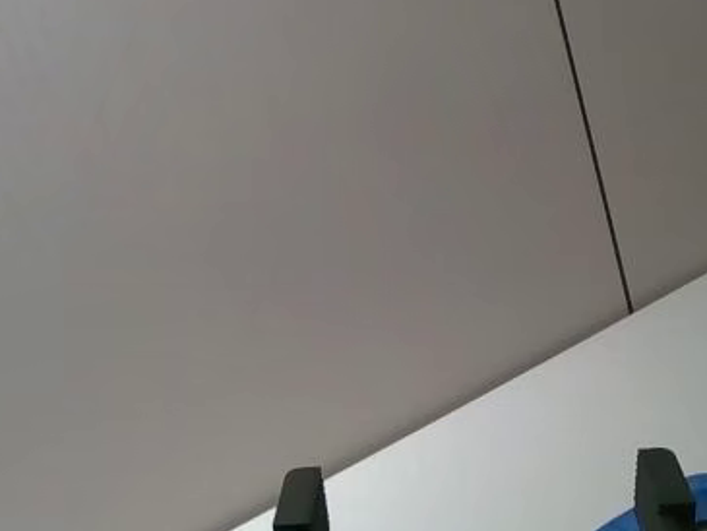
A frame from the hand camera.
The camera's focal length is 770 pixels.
<question>Would you say pixel x=163, y=312 sits under 0.3 metres away from the camera?</question>
<answer>No</answer>
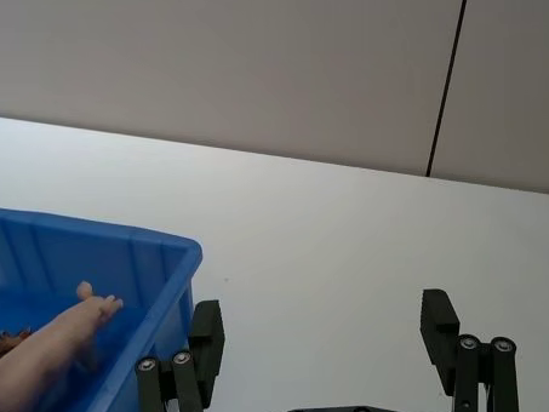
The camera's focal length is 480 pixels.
<question>Would you say pixel x=270, y=359 sits under 0.2 metres away from the camera?</question>
<answer>No</answer>
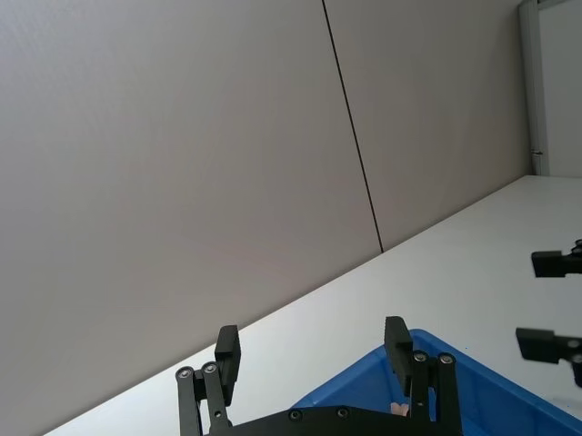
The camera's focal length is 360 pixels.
<question>Would you say pixel x=113, y=68 sits under 0.2 metres away from the camera?</question>
<answer>No</answer>
